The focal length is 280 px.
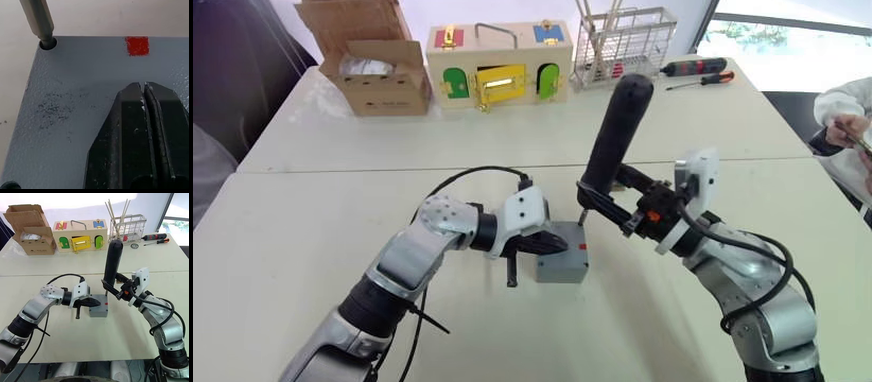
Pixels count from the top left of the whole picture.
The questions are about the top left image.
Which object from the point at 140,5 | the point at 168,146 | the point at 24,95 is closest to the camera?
the point at 168,146

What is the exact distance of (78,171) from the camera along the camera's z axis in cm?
9.2

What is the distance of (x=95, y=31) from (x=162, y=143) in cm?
14.0

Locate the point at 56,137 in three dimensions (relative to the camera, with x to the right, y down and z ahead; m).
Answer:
(-0.013, 0.015, 0.099)

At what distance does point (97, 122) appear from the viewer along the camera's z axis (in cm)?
10.0

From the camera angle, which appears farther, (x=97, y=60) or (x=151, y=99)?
(x=97, y=60)

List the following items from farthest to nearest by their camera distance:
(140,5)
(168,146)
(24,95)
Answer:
1. (140,5)
2. (24,95)
3. (168,146)

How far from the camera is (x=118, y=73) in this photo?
0.354ft

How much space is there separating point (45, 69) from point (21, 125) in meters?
0.02

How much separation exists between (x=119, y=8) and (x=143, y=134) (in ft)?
0.50

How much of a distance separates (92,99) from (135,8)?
120 millimetres

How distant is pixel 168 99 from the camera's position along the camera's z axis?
84 millimetres

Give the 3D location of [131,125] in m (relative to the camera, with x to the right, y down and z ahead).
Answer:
(0.010, 0.008, 0.073)

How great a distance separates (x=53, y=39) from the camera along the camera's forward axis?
119mm

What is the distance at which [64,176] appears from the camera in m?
0.09

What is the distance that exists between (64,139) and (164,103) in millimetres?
38

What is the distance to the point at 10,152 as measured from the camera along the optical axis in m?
0.10

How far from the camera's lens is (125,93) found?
0.302 ft

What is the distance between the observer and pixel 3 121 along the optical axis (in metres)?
0.17

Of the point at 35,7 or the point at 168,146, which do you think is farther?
the point at 35,7

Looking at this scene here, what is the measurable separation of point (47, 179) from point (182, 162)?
4.8 centimetres

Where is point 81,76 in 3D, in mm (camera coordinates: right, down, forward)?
(-5, -7, 110)
